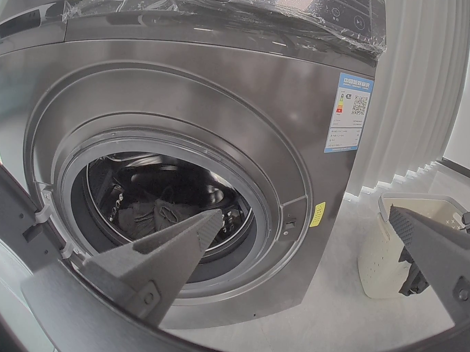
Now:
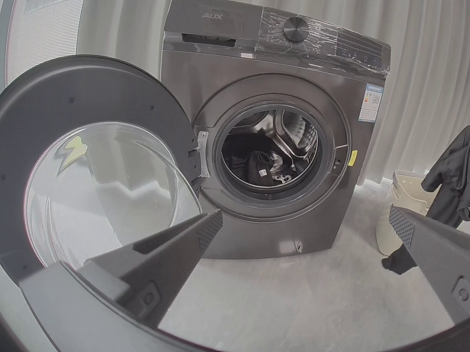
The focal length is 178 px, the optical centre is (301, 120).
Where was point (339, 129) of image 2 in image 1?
[287, 174]
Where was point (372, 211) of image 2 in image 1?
[352, 235]
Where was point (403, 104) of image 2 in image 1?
[383, 100]
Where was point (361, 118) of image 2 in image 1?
[330, 146]
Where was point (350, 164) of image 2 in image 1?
[314, 224]
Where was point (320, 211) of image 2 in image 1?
[273, 282]
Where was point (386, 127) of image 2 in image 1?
[364, 129]
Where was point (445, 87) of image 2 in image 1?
[428, 78]
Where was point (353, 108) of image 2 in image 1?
[311, 130]
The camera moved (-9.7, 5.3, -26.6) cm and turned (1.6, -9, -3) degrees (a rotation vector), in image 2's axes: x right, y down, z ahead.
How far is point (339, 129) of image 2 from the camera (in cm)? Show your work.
Match in image 1: (287, 174)
Lens distortion: small
Corrected for the turn = (287, 174) rotated by (-1.6, 9, 3) degrees = (312, 179)
Parallax in y = 179 - 129 = 50 px
Pixels from centre = 179 - 120 = 59 px
Depth = (focal length * move down - pixels from centre * move ahead) / parallax = (178 * 5.3 - 59 * (-26.6)) / 50 = (943.4 - (-1569.4)) / 50 = 2512.8 / 50 = 50.3 cm
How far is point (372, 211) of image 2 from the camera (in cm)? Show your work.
Match in image 1: (352, 235)
Lens distortion: too large to triangulate
Estimated depth ~ 97.0 cm
